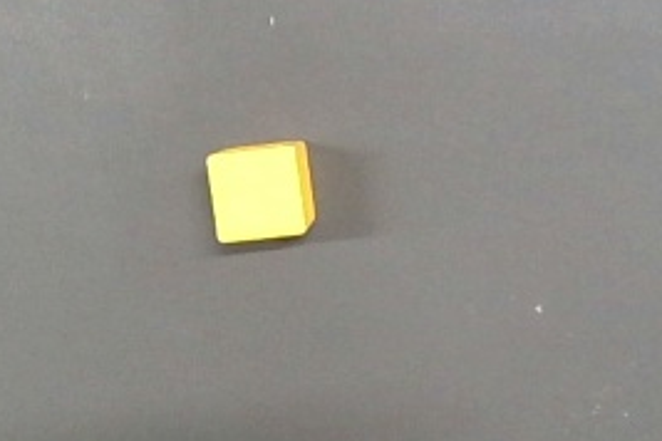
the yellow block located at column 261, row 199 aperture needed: 0.06 metres
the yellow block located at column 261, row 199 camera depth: 0.54 metres
